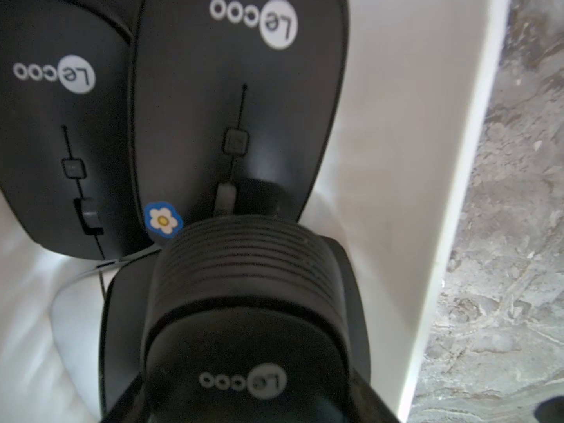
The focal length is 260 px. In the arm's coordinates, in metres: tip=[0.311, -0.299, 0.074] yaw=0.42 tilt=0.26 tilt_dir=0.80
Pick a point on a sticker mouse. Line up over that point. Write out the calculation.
Sticker mouse: at (235, 82)
Going straight down, the gripper lands at: (221, 276)
Error right in the picture ~ -0.002 m
Error up in the picture ~ 0.088 m
Picture right, in the arm's axes = (cos(yaw), sin(yaw)) = (cos(0.42), sin(0.42)) = (0.913, 0.408)
Picture up, in the arm's axes = (-sin(yaw), cos(yaw)) = (-0.408, 0.913)
Move = error right * picture right + error up * picture up = -0.002 * (0.913, 0.408) + 0.088 * (-0.408, 0.913) = (-0.038, 0.080) m
Target = tip + move = (0.311, -0.299) + (-0.038, 0.080) = (0.273, -0.219) m
Distance to move = sqrt((-0.038)**2 + 0.080**2) = 0.089 m
Lined up to begin with (within 0.02 m)? 0.089 >= 0.02, so no
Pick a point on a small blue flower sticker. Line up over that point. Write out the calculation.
Small blue flower sticker: at (163, 219)
Going straight down, the gripper lands at: (221, 276)
Error right in the picture ~ -0.024 m
Error up in the picture ~ 0.052 m
Picture right, in the arm's axes = (cos(yaw), sin(yaw)) = (cos(0.42), sin(0.42)) = (0.913, 0.408)
Picture up, in the arm's axes = (-sin(yaw), cos(yaw)) = (-0.408, 0.913)
Move = error right * picture right + error up * picture up = -0.024 * (0.913, 0.408) + 0.052 * (-0.408, 0.913) = (-0.043, 0.038) m
Target = tip + move = (0.311, -0.299) + (-0.043, 0.038) = (0.268, -0.261) m
Distance to move = sqrt((-0.043)**2 + 0.038**2) = 0.057 m
Lined up to begin with (within 0.02 m)? 0.057 >= 0.02, so no
